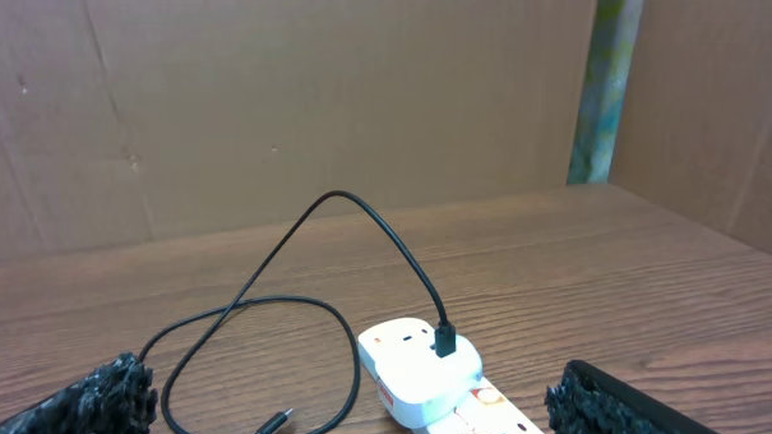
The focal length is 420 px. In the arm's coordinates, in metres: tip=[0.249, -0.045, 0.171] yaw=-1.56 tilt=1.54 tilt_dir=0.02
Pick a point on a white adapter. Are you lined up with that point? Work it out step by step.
White adapter: pixel (424, 382)
Spot straight below the gripper: below the picture
Gap right in the picture ≈ 0.031 m
Gap up in the picture ≈ 0.125 m
Picture right, in the arm's axes = (cos(yaw), sin(yaw)) = (cos(-1.56), sin(-1.56)) = (0.011, -1.000)
Picture up, in the arm's axes = (-sin(yaw), cos(yaw)) = (1.000, 0.011)
Move = gap right · picture right + gap up · picture up = 0.031 · (0.011, -1.000) + 0.125 · (1.000, 0.011) = (0.125, -0.030) m
Goal = tip + move = (0.249, -0.045) + (0.125, -0.030) = (0.374, -0.075) m
Distance to move = √(0.125² + (-0.030)²) = 0.129 m
Lined up (within 0.02 m)? 0.129 ≥ 0.02, so no
